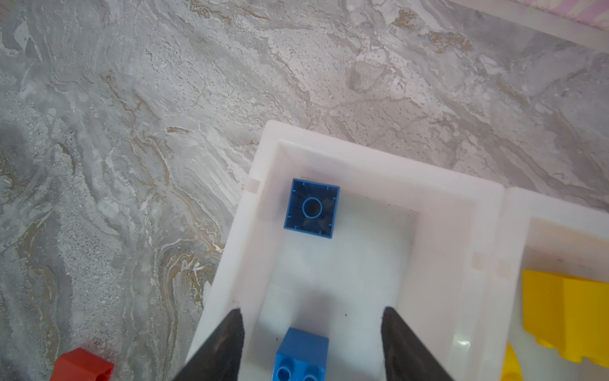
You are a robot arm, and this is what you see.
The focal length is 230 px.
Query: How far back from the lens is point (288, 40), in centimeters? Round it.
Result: About 22 cm from the camera.
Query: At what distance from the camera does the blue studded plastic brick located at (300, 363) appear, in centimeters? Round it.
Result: Roughly 14 cm from the viewpoint.
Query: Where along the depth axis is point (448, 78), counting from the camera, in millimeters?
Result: That's 193 mm.
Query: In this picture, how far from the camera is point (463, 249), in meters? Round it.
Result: Its depth is about 0.10 m.
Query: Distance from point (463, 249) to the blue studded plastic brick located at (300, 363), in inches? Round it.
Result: Around 4 in.
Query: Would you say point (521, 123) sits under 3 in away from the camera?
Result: No
